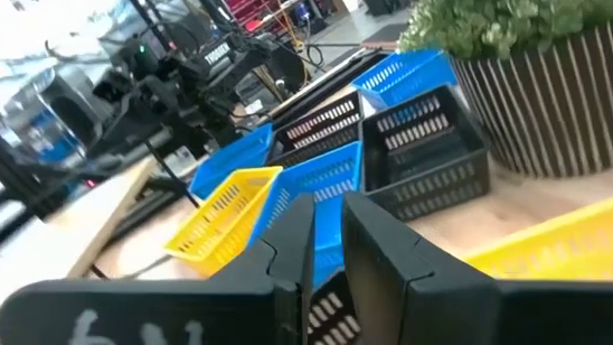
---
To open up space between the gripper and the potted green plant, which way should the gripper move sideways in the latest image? Left.
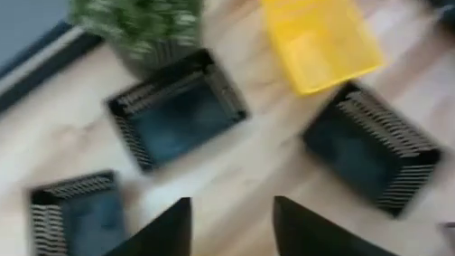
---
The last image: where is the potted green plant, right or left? Left.
